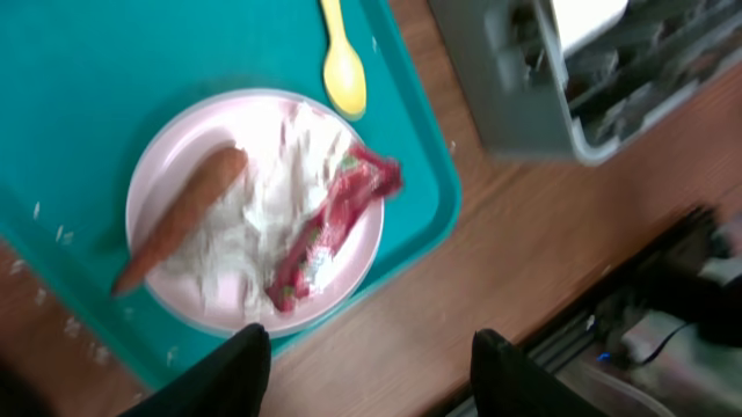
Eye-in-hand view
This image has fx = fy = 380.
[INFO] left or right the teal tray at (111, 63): left
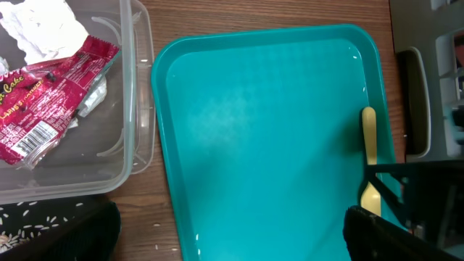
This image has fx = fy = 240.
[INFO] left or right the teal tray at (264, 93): right
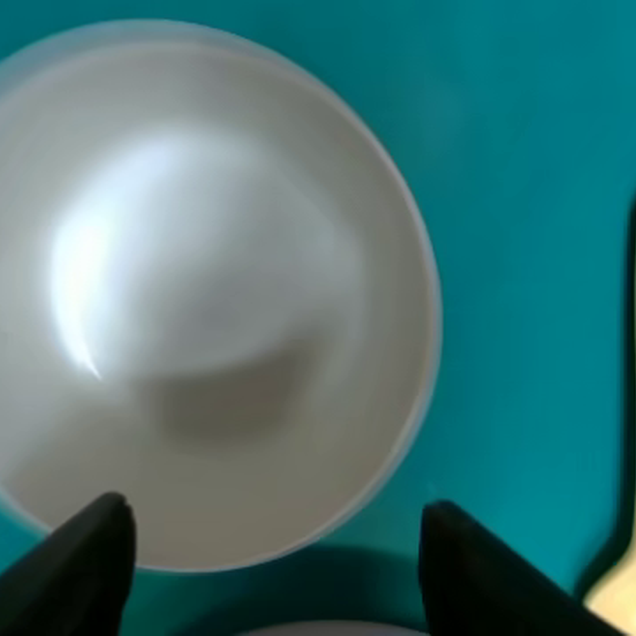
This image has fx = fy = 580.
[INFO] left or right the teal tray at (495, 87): right
